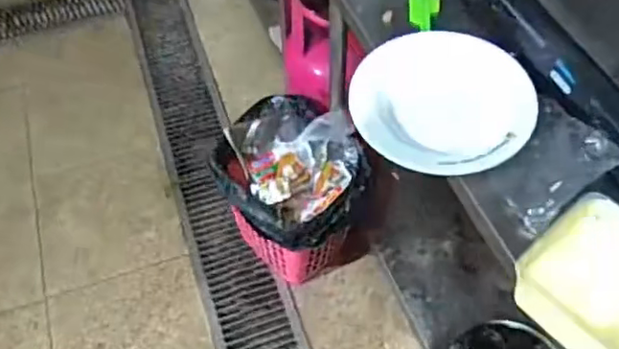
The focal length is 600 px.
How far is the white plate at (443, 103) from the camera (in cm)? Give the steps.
Opposite edges: (347, 103), (538, 103)
Actual size ≈ 25.9 cm
Apparent size = 538 - 347 = 191 px
Depth = focal length × actual size / apparent size = 600 × 25.9 / 191 = 81.4 cm
